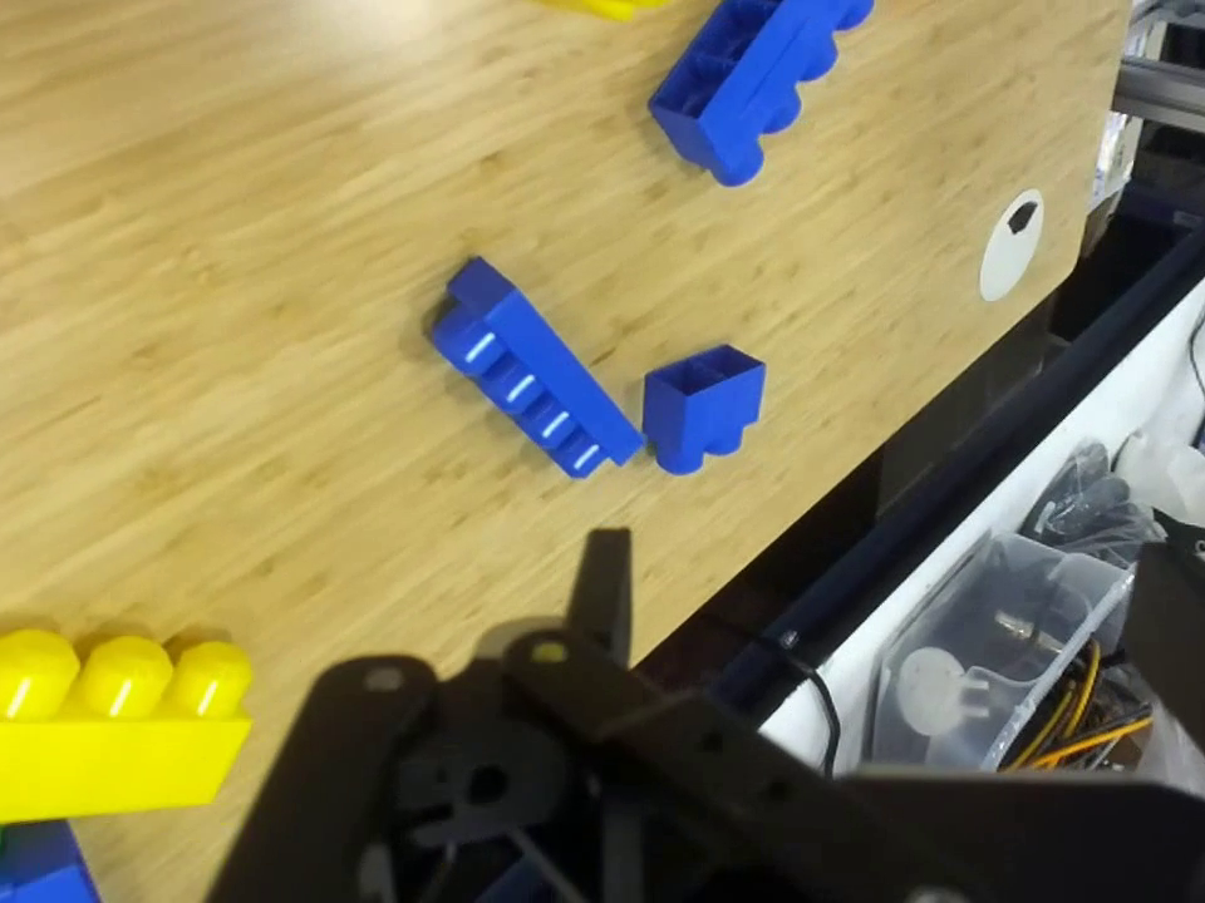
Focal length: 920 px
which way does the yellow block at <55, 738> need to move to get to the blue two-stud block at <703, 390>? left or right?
right
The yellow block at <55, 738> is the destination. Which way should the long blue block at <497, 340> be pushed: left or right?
left
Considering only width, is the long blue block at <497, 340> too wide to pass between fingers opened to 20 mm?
yes
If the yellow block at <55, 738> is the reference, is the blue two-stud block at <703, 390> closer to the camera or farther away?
farther
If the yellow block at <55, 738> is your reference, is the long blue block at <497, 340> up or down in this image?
up
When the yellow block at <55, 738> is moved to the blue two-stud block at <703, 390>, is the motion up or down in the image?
up
